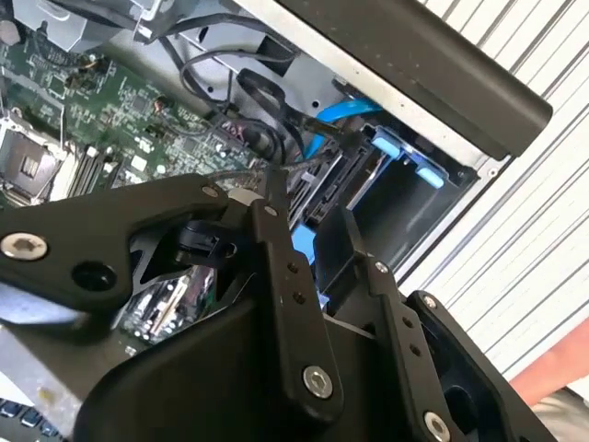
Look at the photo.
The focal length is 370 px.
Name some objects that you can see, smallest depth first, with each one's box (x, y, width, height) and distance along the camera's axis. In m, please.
- black cable: [159, 13, 138, 39], 0.233 m
- black cable: [32, 30, 48, 39], 0.339 m
- black cable: [162, 115, 58, 23], 0.344 m
- green motherboard: [0, 34, 255, 158], 0.353 m
- black cable: [205, 152, 128, 29], 0.360 m

